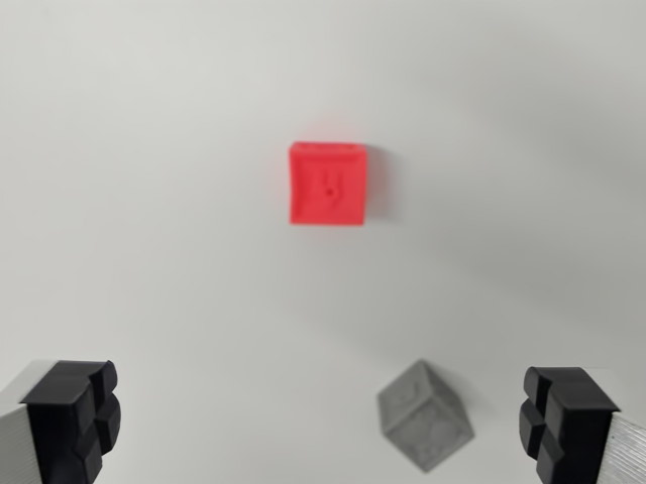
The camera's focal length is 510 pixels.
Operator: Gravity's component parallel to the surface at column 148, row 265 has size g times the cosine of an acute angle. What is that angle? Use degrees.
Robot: 90°.
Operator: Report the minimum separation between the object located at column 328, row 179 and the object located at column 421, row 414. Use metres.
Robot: 0.147 meters.
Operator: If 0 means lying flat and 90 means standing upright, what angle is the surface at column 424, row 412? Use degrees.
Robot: 3°.
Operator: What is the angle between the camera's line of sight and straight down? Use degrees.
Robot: 16°.
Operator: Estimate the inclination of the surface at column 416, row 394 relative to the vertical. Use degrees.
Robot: 1°.
